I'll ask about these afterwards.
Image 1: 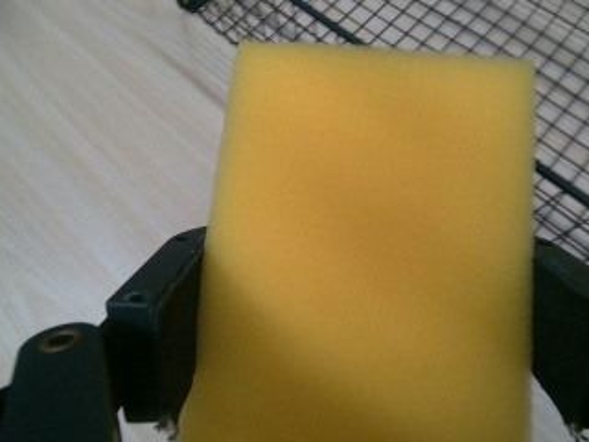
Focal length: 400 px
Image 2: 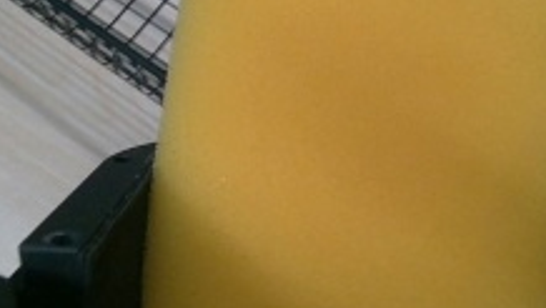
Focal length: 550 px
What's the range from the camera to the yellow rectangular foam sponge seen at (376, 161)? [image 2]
81 mm

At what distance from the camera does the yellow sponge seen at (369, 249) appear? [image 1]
80 mm

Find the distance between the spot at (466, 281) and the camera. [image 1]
78 mm

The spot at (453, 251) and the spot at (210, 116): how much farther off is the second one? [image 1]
167 mm

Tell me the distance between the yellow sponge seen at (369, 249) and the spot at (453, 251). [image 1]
17 mm

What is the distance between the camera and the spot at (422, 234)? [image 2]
79 mm

